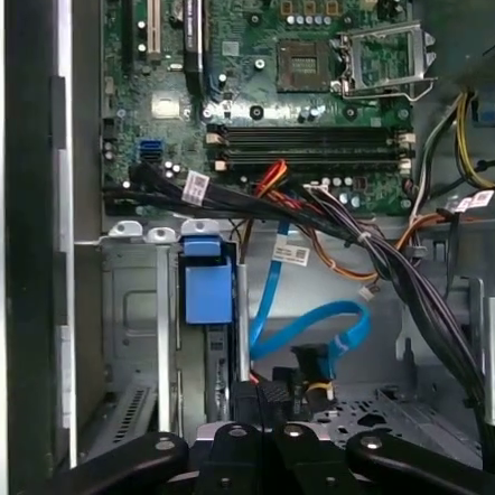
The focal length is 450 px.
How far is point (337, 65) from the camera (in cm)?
35.2
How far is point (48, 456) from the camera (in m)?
0.18
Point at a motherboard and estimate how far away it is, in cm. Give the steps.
Location: (245, 64)
Opposite edges: (103, 83), (408, 86)
Size in pixels = √((408 − 103)² + (86 − 83)²) = 305 px
Physical size ≈ 23.4 cm
Depth = focal length × physical size ÷ size in pixels = 450 × 23.4 ÷ 305 = 34.5 cm
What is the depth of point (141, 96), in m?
0.34
